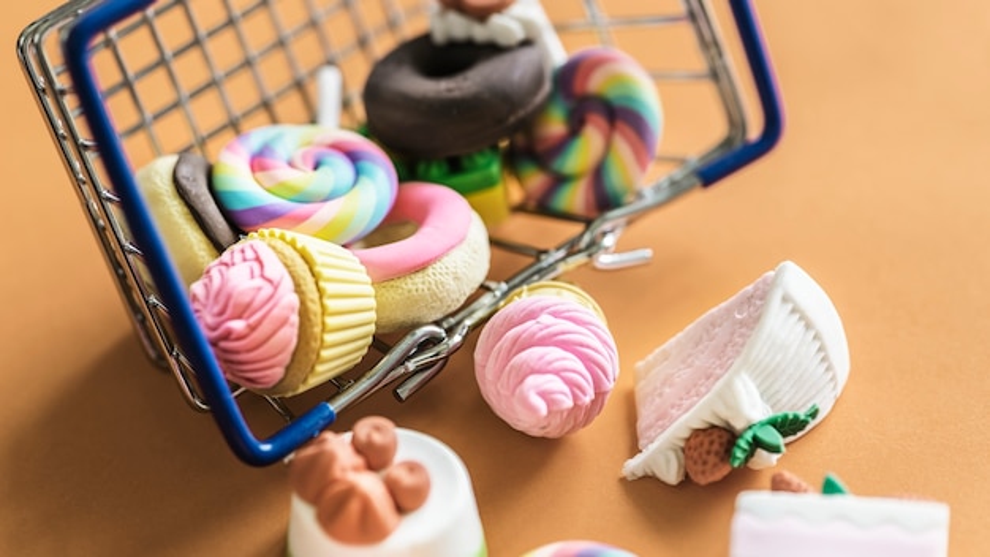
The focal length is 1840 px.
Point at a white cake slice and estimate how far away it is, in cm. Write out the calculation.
Position in the image: (740, 369)
Edges: (623, 466), (834, 306)
Span in pixels = √((834 − 623)² + (466 − 306)²) = 265 px
Physical span ≈ 4.1 cm
Distance = focal length × physical span ÷ span in pixels = 1840 × 4.1 ÷ 265 = 28.5 cm
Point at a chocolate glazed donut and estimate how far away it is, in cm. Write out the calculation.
Position in the image: (453, 95)
Edges: (366, 111), (549, 79)
Span in pixels = √((549 − 366)² + (111 − 79)²) = 186 px
Physical span ≈ 3.2 cm
Distance = focal length × physical span ÷ span in pixels = 1840 × 3.2 ÷ 186 = 31.7 cm
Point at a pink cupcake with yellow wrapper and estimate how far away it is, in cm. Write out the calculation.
Position in the image: (285, 310)
Edges: (192, 303), (374, 318)
Span in pixels = √((374 − 192)² + (318 − 303)²) = 183 px
Physical span ≈ 2.7 cm
Distance = focal length × physical span ÷ span in pixels = 1840 × 2.7 ÷ 183 = 27.1 cm
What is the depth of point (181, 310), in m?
0.27
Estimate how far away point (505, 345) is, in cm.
28.9
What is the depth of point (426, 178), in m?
0.32
